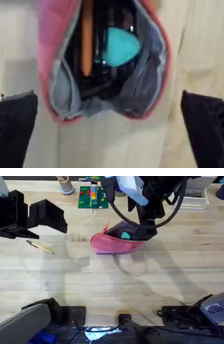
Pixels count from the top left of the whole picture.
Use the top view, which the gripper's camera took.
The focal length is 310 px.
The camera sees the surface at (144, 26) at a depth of 278 mm.
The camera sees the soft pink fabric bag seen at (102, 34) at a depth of 310 mm.
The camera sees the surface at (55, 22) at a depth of 253 mm.
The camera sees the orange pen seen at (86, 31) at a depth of 303 mm.
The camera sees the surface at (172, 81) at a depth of 378 mm.
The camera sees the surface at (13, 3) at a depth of 321 mm.
